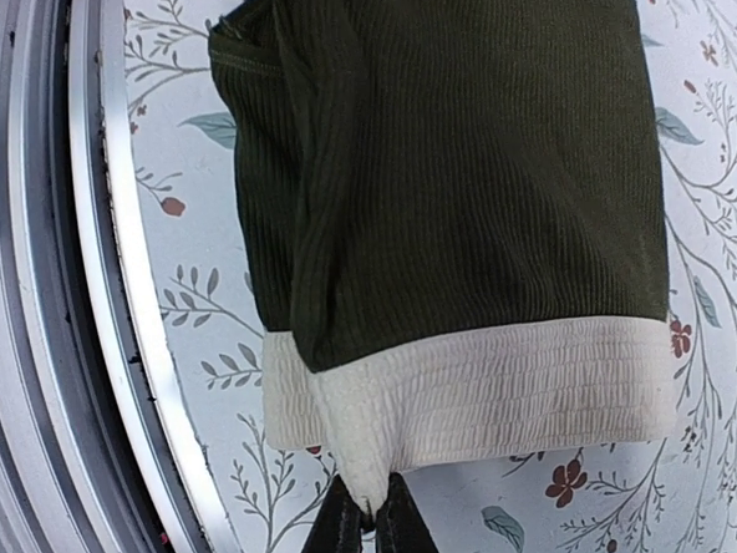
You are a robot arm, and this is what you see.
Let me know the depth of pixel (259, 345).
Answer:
12.7 centimeters from the camera.
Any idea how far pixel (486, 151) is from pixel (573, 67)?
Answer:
They're about 5.8 centimeters apart.
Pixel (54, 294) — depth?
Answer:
Depth: 13.0 centimeters.
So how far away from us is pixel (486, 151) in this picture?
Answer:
Roughly 11.4 centimeters from the viewpoint.
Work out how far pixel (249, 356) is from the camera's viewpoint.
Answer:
The depth is 12.7 centimeters.
